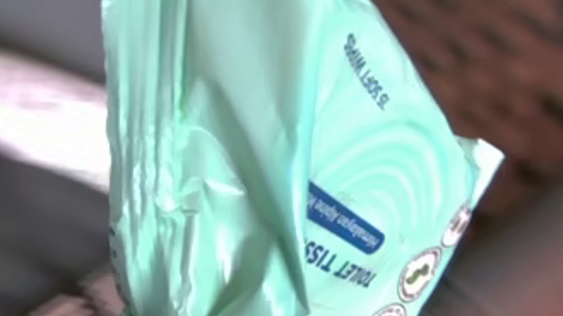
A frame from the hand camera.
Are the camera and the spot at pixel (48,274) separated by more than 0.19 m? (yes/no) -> yes
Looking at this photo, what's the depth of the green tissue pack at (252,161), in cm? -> about 7.5 cm
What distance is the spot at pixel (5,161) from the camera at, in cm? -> about 34.9 cm
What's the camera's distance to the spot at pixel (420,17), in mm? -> about 542 mm
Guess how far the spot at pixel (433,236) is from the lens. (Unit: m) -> about 0.137 m
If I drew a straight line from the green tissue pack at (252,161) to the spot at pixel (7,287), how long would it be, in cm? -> about 33.1 cm
